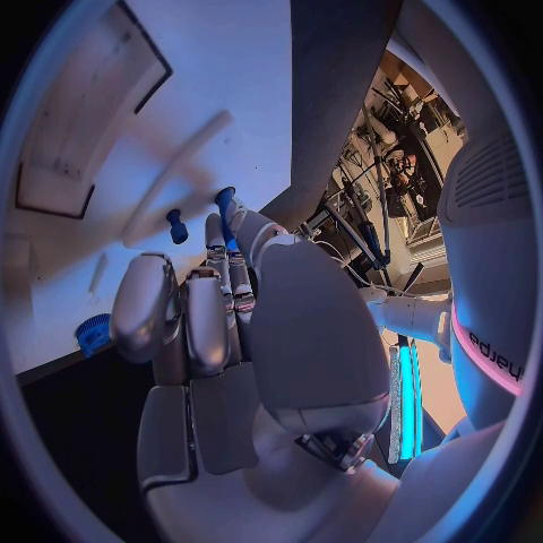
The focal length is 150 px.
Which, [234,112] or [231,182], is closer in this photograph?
[234,112]

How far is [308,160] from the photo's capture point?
0.200 meters

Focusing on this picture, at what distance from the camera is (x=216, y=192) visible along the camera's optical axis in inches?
5.08

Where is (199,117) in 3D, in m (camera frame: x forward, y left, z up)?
(0.066, 0.039, 0.071)

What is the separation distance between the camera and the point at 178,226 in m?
0.104

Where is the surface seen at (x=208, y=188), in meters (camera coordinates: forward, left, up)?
(0.117, 0.050, 0.056)

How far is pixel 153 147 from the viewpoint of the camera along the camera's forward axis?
0.060 metres

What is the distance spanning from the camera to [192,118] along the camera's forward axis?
64 mm

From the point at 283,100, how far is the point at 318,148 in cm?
12.0

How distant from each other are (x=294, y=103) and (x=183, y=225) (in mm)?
123

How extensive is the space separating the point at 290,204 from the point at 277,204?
6.0 cm

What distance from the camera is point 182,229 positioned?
10.6 centimetres

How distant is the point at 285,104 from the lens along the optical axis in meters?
0.094

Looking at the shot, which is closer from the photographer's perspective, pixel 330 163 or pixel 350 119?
pixel 350 119

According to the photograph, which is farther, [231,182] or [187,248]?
[187,248]

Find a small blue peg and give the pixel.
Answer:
(225,204)

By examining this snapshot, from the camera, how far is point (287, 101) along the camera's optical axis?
0.092 meters

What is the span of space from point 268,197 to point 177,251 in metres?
0.144
